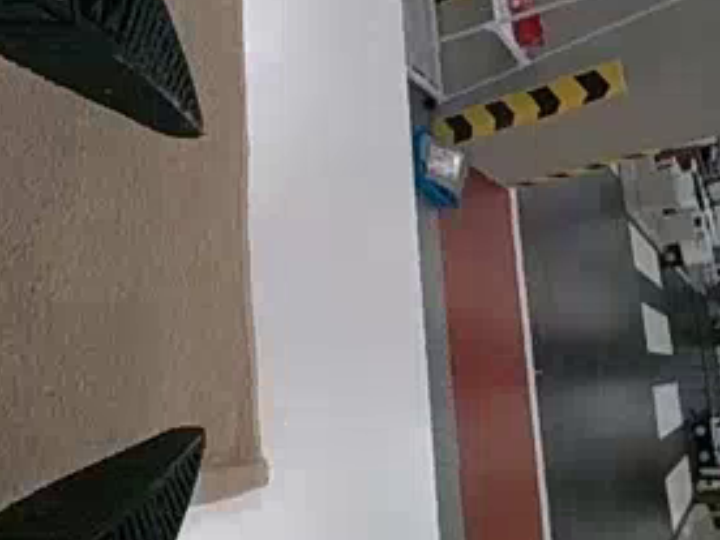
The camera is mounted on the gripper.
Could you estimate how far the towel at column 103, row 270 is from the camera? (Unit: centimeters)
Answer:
28.8 cm
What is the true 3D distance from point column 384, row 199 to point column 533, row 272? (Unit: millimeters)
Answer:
2928 mm
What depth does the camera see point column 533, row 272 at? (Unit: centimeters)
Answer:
325.2 cm
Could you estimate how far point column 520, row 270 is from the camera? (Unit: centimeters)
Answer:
306.6 cm
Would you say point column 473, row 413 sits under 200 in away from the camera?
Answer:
yes
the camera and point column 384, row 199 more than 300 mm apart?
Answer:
yes
